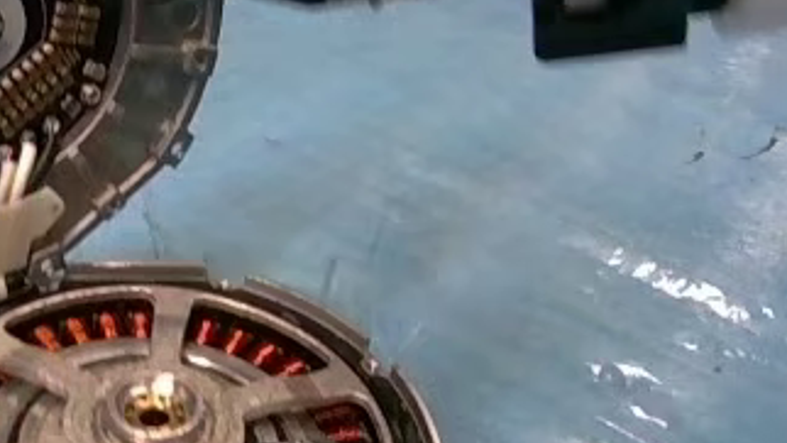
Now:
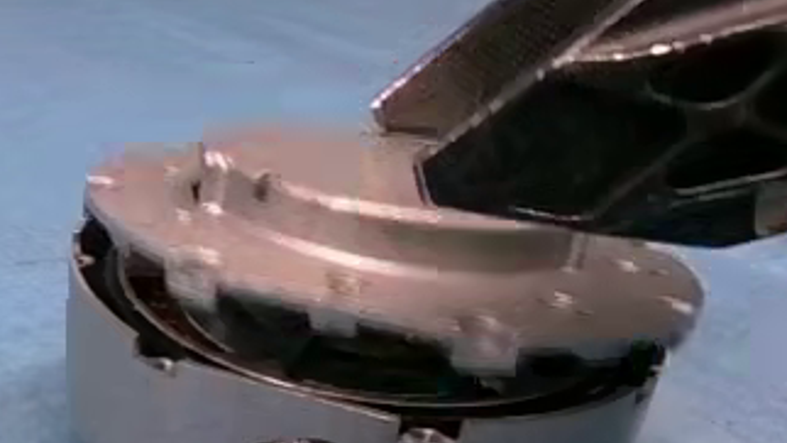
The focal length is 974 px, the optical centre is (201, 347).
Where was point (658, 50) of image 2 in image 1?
moved
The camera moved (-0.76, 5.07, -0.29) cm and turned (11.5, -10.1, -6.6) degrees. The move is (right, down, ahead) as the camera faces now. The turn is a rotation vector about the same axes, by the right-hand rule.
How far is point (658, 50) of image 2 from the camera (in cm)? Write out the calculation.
Match in image 1: it moved, so can't triangulate
Estimated depth ≈ 8.4 cm
